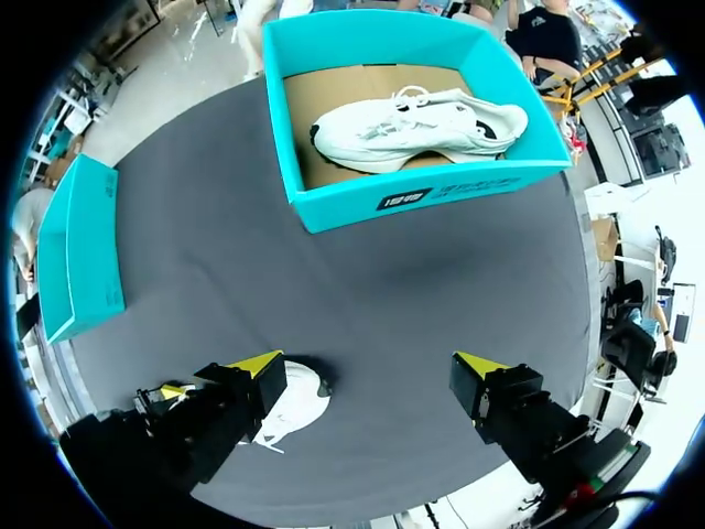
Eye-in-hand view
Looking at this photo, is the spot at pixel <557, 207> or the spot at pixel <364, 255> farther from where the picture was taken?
The spot at pixel <557, 207> is further away.
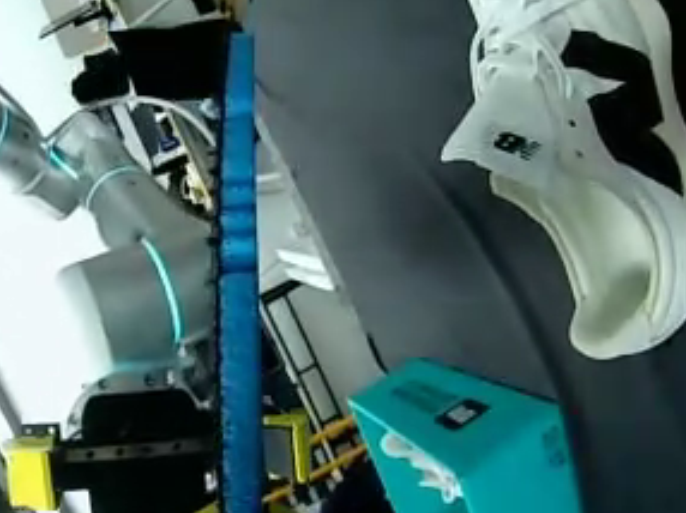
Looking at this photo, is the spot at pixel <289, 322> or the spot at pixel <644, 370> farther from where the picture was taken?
The spot at pixel <289, 322> is further away.
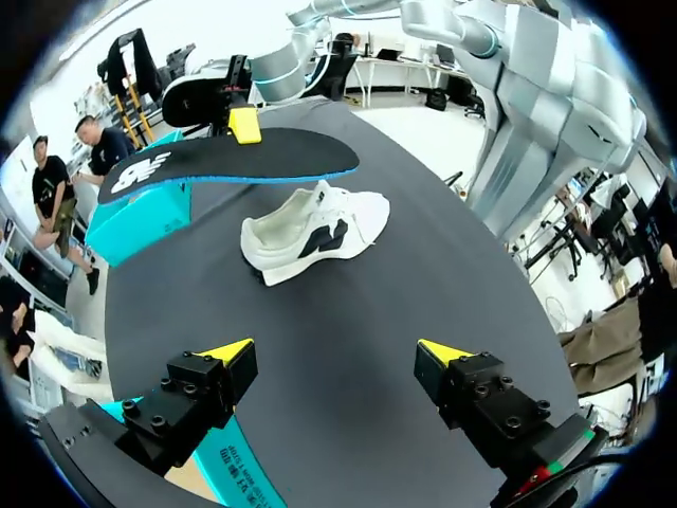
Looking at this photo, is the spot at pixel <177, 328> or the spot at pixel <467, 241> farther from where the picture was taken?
The spot at pixel <467, 241> is further away.
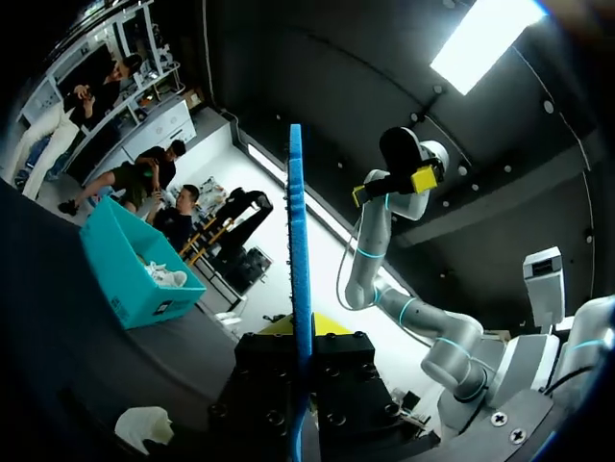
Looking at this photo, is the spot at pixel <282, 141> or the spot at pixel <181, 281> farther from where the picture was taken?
The spot at pixel <282, 141> is further away.
